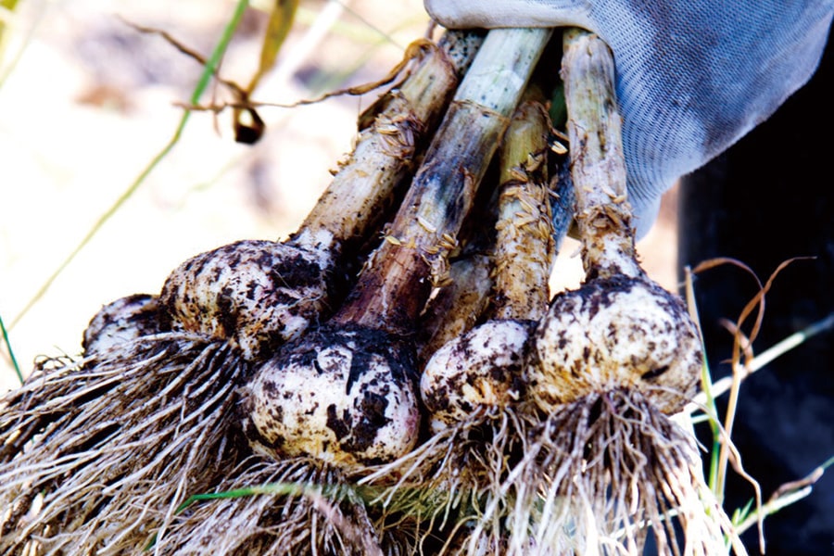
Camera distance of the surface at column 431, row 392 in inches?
Around 14.4 inches
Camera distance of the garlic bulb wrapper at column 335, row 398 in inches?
Around 14.2 inches
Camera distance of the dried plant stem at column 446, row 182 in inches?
Around 16.3 inches
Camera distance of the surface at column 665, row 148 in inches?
Around 17.8 inches
